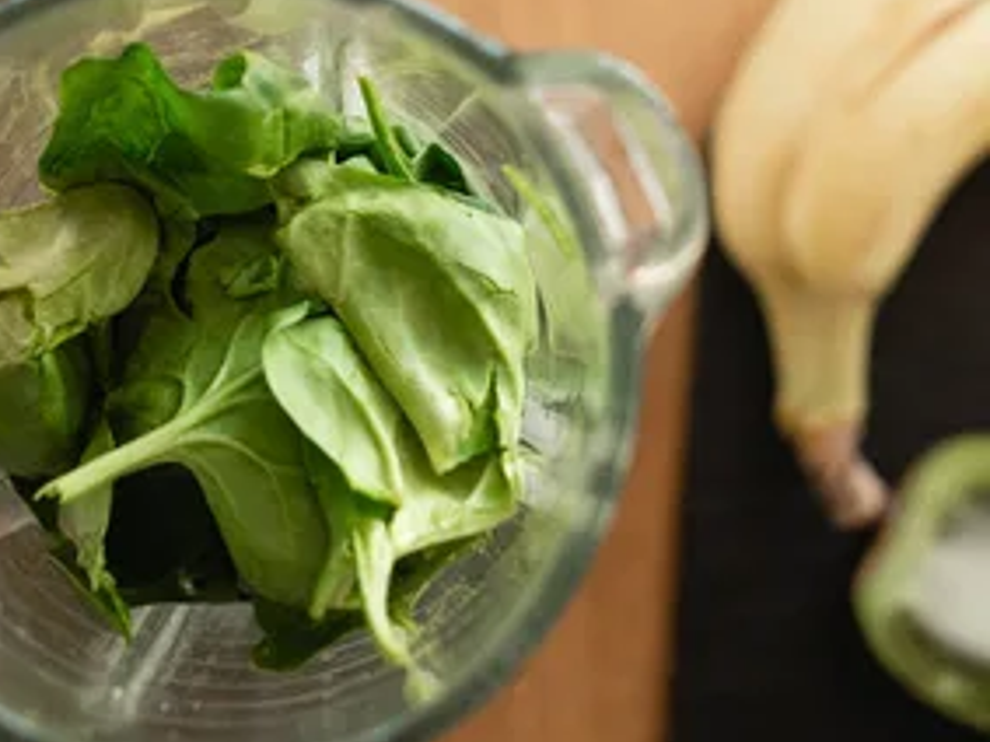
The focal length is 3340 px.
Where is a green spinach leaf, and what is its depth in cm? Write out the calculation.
Location: (222, 442)
Endpoints: (152, 320), (306, 600)
Apparent size = sqrt((306 - 152)**2 + (600 - 320)**2) = 320 px
True size ~ 6.5 cm
Depth = focal length * true size / apparent size = 3340 * 6.5 / 320 = 67.8 cm
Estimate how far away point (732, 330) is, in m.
0.890
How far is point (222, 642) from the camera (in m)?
0.789
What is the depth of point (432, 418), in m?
0.677
